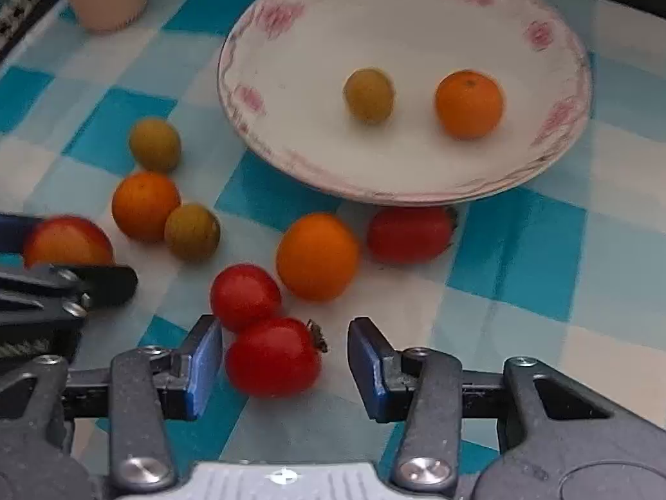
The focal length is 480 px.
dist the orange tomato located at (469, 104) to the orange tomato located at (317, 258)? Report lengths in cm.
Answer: 9.7
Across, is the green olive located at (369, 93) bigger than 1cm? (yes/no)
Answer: yes
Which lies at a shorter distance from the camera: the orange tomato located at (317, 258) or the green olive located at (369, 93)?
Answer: orange tomato
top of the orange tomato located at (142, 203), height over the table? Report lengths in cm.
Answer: 2.4
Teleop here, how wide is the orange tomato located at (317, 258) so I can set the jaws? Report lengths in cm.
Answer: 3.3
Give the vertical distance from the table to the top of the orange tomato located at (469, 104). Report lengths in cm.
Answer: 3.1
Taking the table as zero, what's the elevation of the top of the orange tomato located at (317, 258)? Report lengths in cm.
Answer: 2.7
